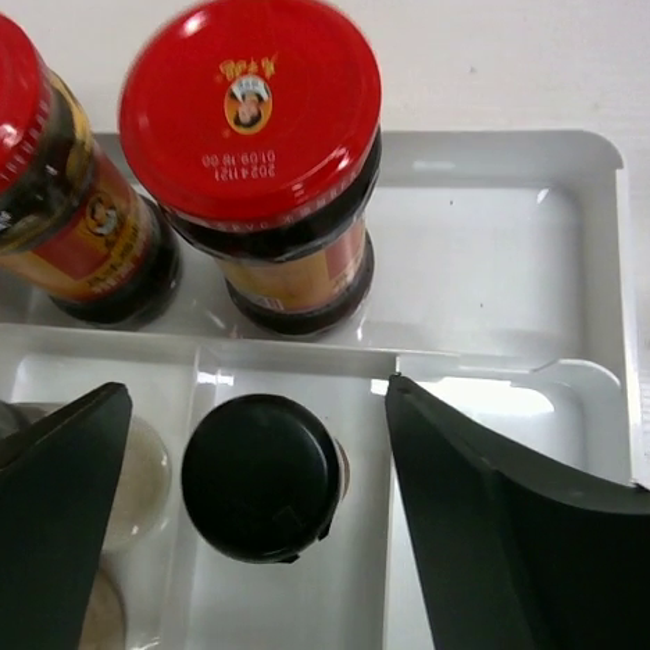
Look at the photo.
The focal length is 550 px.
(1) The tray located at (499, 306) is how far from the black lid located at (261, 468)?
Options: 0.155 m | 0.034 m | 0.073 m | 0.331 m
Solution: 0.155 m
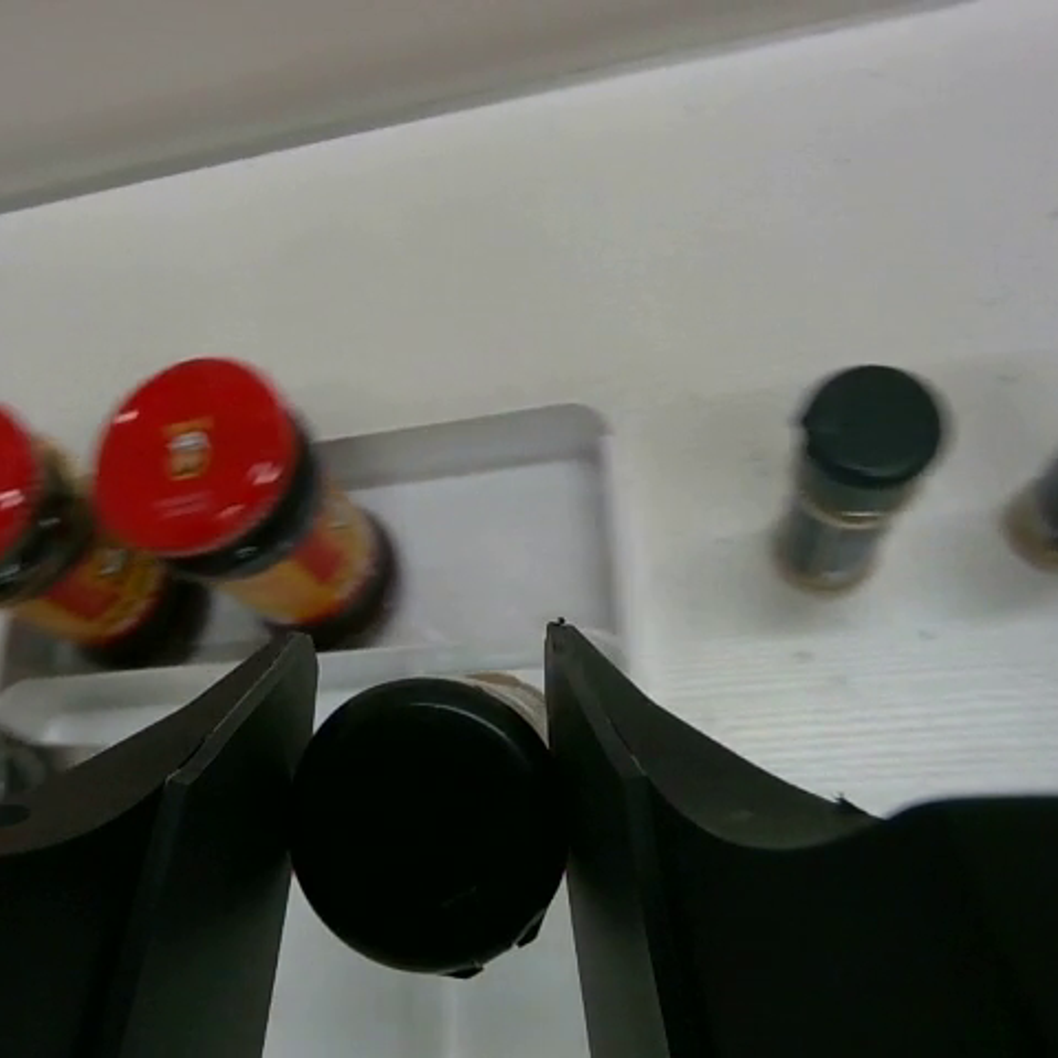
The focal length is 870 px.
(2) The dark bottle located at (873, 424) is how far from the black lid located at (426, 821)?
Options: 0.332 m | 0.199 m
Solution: 0.199 m
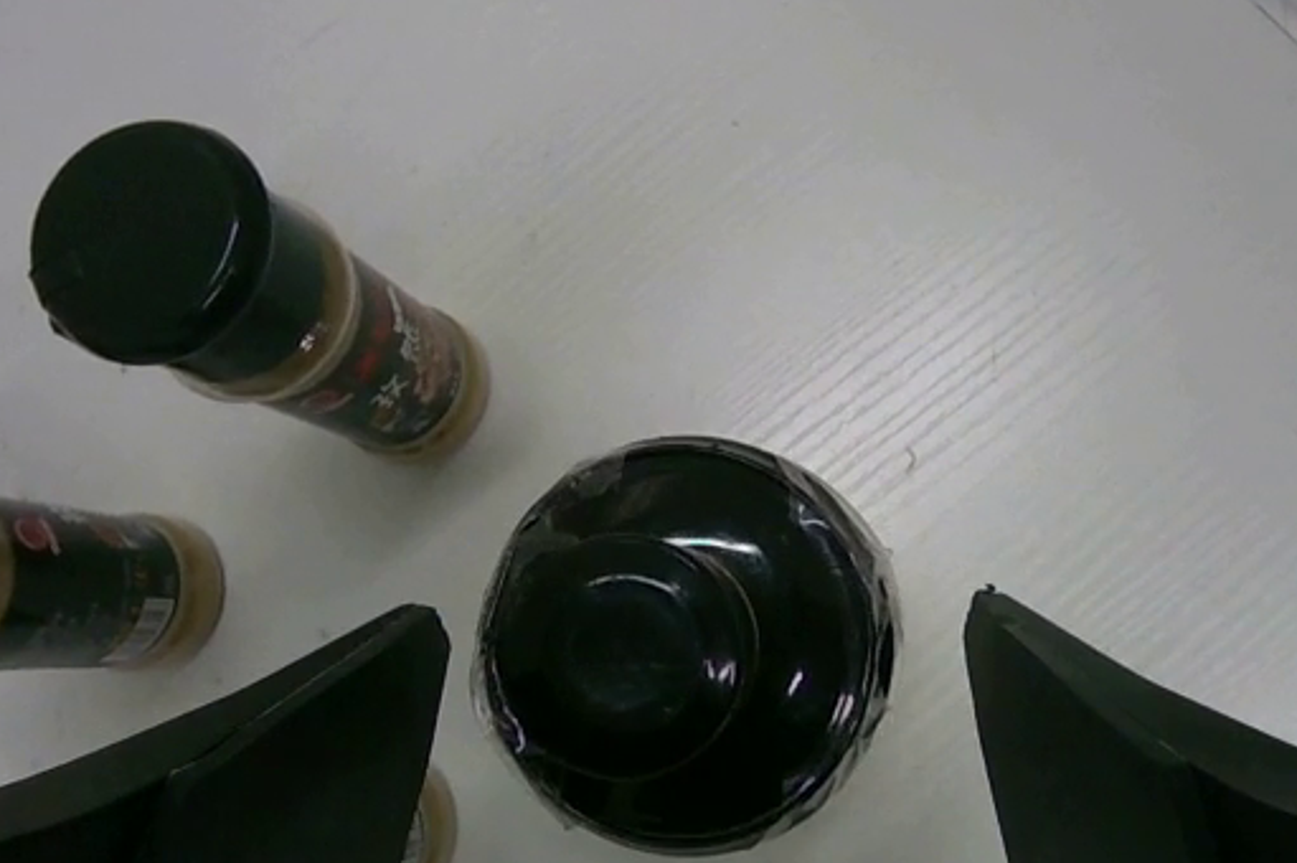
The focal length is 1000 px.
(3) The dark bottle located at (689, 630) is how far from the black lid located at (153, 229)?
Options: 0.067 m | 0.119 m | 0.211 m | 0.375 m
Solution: 0.119 m
